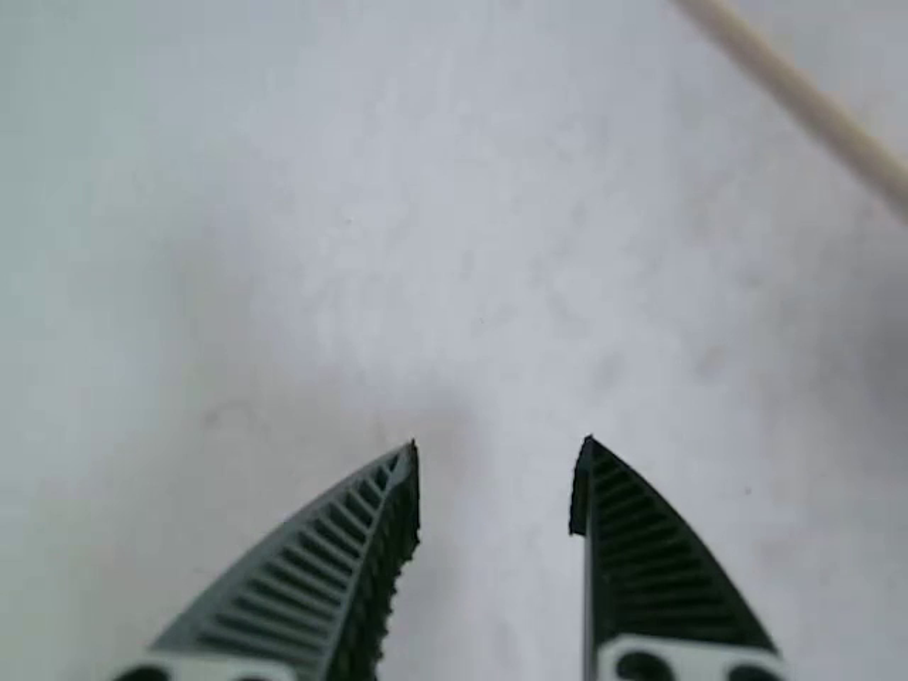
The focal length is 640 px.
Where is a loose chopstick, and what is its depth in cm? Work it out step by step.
Position in the image: (802, 97)
Edges: (788, 111), (813, 84)
Size in the image = √((813 - 788)² + (111 - 84)²) = 37 px
Physical size ≈ 1.1 cm
Depth = focal length × physical size / size in the image = 640 × 1.1 / 37 = 19.0 cm
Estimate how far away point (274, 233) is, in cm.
20.2
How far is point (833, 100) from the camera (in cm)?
18.1
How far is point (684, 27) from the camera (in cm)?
19.6
